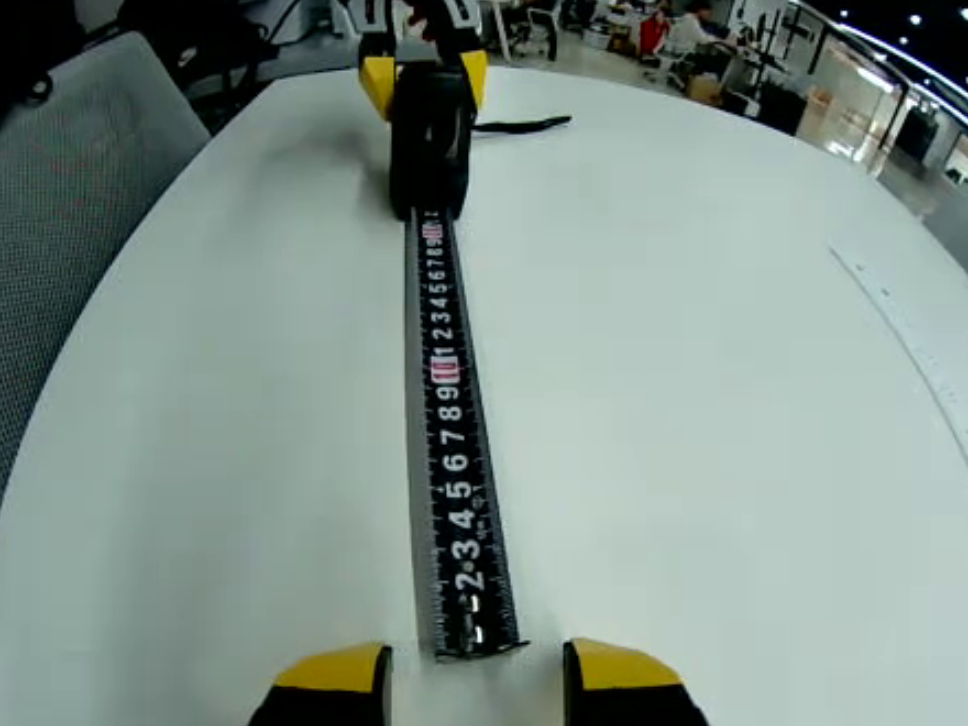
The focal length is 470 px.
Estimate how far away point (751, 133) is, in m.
0.514
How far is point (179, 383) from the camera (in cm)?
17.4
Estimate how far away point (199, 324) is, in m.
0.194
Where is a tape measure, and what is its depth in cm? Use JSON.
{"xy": [460, 553], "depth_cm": 13.2}
